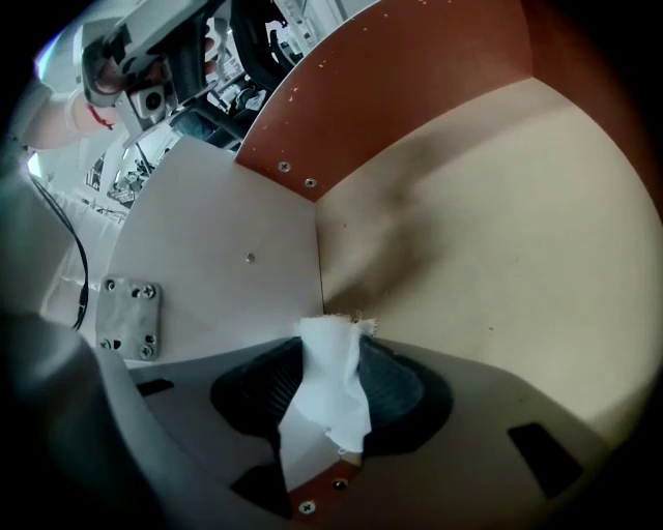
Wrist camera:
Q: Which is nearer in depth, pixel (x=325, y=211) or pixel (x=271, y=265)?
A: pixel (x=271, y=265)
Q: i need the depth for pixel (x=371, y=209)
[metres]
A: 0.127 m
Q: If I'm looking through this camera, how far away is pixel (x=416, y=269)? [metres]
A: 0.096 m
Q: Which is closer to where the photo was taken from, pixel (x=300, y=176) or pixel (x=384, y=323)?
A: pixel (x=384, y=323)
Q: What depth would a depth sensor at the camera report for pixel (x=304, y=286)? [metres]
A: 0.134 m
